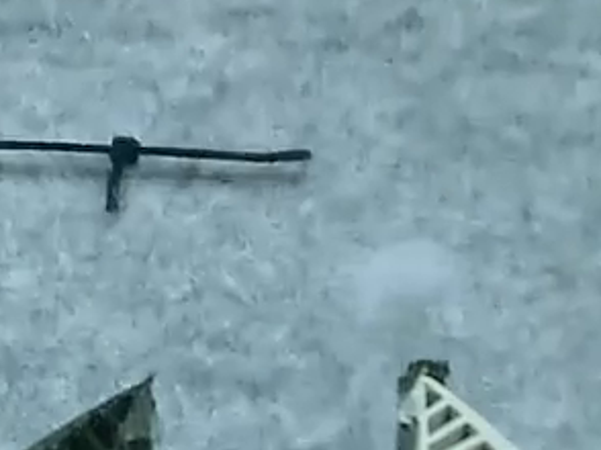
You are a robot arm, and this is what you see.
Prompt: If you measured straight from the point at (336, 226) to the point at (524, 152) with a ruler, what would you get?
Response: My estimate is 3.2 centimeters.

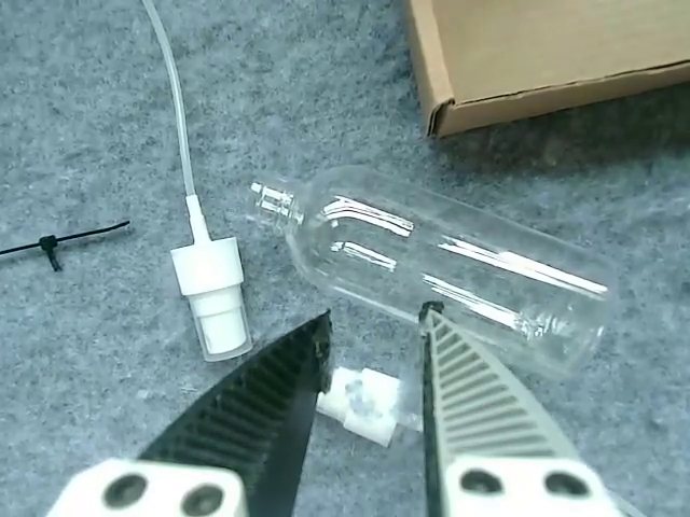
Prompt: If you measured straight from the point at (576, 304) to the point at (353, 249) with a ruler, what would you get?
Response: My estimate is 7.9 centimeters.

